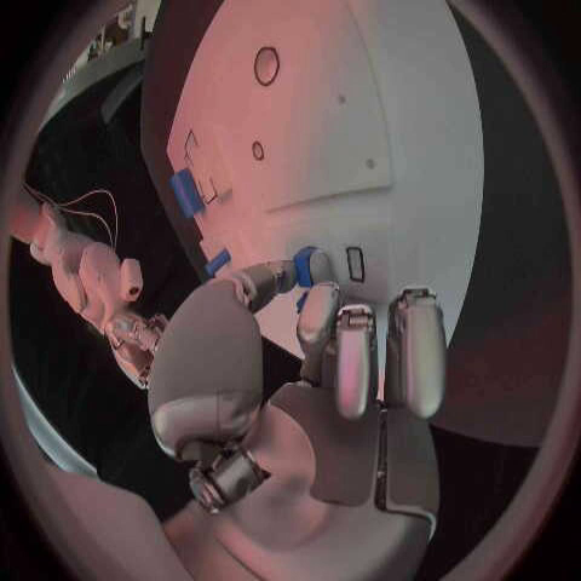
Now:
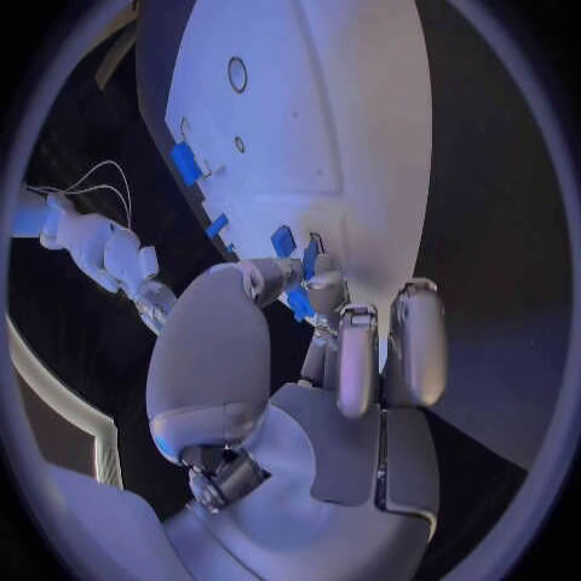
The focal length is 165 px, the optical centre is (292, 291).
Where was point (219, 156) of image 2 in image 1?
[229, 173]
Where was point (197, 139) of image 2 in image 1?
[205, 153]
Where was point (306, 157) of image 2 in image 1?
[349, 149]
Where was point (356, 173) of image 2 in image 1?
[405, 165]
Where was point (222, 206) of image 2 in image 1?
[224, 238]
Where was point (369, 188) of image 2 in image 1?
[419, 180]
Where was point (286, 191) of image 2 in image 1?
[314, 200]
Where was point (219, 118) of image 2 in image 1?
[235, 124]
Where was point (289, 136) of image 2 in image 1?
[328, 127]
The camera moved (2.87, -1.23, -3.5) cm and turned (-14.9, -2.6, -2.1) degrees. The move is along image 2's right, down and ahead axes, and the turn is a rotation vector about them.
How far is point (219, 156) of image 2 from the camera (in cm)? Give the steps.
Same point in image 1: (229, 173)
Lens distortion: too large to triangulate
Depth by eye ~ 16.2 cm
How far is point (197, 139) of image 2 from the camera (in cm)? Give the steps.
Same point in image 1: (205, 153)
Lens distortion: too large to triangulate
Depth by eye ~ 14.5 cm
